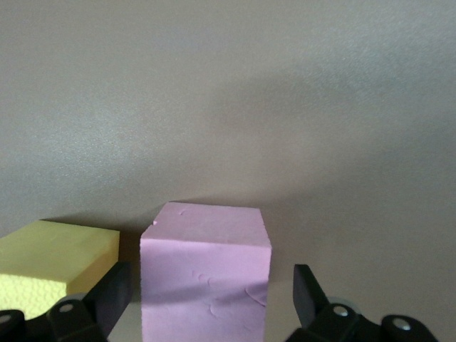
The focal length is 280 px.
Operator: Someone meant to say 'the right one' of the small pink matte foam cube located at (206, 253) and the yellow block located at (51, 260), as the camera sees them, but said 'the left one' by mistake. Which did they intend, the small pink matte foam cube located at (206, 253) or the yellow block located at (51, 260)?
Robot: The small pink matte foam cube
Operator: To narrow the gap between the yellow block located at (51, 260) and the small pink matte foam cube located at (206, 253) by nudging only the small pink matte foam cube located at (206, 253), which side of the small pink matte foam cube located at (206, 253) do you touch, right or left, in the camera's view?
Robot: Right
